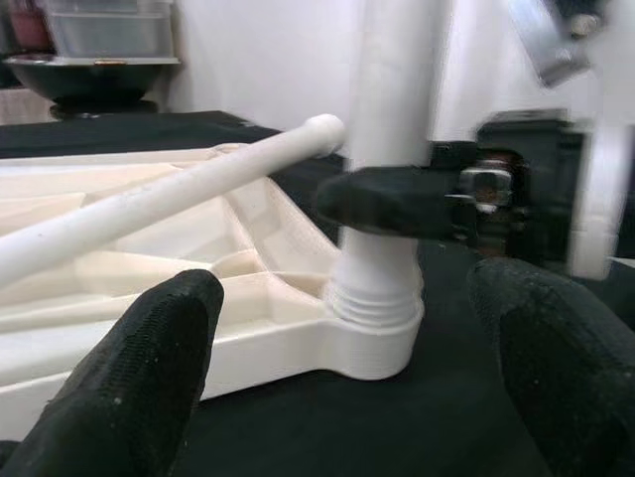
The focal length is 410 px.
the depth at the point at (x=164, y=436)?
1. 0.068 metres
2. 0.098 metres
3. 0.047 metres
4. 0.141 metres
1.
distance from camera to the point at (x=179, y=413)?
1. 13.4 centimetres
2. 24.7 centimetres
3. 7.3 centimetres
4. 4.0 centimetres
3.
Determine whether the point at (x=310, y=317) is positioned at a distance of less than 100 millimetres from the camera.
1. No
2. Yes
1.
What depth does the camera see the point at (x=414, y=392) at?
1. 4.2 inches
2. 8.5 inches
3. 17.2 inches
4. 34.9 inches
2.
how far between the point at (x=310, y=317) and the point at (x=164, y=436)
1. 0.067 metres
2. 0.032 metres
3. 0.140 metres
3.
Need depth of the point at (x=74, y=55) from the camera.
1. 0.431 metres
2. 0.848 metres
2.
